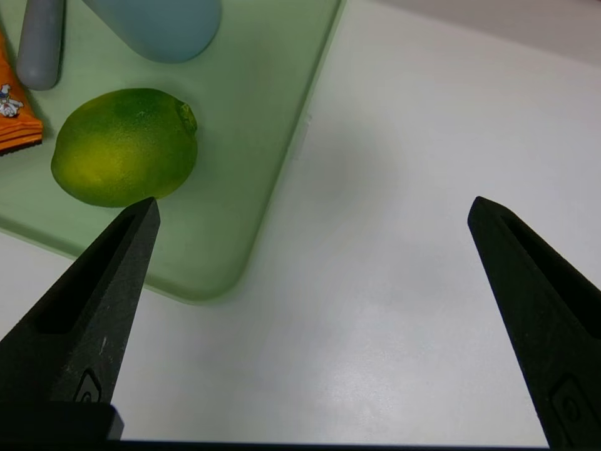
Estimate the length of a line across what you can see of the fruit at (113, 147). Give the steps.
Actual size ≈ 7.8 cm
Endpoints: (55, 147), (196, 147)
Apparent size = 196 - 55 = 141 px
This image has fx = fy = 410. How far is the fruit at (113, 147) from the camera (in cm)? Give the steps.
Distance from the camera = focal length × actual size / apparent size = 410 × 7.8 / 141 = 22.7 cm
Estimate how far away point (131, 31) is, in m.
0.228
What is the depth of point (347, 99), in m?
0.269
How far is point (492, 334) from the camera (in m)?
0.256
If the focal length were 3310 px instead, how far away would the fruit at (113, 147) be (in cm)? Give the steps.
Distance from the camera = focal length × actual size / apparent size = 3310 × 7.8 / 141 = 183.1 cm
